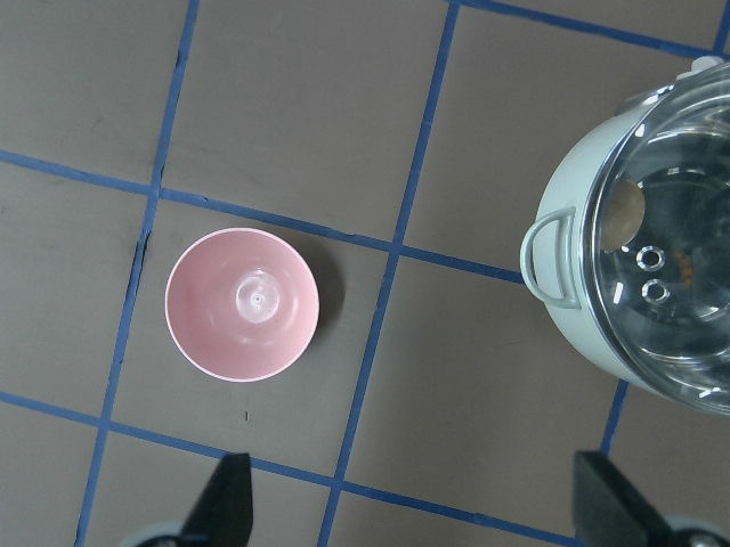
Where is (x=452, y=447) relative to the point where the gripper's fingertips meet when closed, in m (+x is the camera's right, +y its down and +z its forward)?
(0.068, 0.111, 0.351)

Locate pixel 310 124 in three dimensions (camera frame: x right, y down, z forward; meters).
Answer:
(-0.056, -0.141, 0.502)

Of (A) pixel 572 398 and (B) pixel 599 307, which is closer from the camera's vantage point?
(B) pixel 599 307

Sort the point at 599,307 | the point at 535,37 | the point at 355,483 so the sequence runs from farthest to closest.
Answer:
the point at 355,483, the point at 535,37, the point at 599,307

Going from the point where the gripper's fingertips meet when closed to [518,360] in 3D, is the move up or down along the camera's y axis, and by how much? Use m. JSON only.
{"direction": "down", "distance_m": 0.026}

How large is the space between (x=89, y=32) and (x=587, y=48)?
1.552ft

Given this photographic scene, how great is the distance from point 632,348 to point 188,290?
1.206 ft

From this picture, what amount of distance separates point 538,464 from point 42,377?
0.499 m

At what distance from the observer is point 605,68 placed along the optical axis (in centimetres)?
48.5

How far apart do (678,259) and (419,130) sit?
254mm

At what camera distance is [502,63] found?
0.489m

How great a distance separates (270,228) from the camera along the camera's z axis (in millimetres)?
509

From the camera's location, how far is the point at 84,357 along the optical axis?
20.71 inches

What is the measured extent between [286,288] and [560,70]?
1.071 ft

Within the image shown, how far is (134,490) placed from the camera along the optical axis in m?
0.531

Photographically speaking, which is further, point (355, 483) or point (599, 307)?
point (355, 483)

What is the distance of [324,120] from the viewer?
50.1 cm

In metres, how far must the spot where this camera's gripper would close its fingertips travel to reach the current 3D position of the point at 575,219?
0.268

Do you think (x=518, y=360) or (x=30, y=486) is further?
(x=30, y=486)

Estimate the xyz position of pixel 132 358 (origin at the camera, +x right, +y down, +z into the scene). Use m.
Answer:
(-0.235, 0.085, 0.524)

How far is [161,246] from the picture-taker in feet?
1.693

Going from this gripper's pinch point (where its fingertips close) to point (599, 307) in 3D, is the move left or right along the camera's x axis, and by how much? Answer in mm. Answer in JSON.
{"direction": "right", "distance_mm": 147}

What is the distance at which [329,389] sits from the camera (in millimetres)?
515

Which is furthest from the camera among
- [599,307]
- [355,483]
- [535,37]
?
[355,483]

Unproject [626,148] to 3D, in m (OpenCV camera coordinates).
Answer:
(0.176, -0.085, 0.362)

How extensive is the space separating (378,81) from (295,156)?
0.105m

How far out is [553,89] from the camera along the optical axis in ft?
1.603
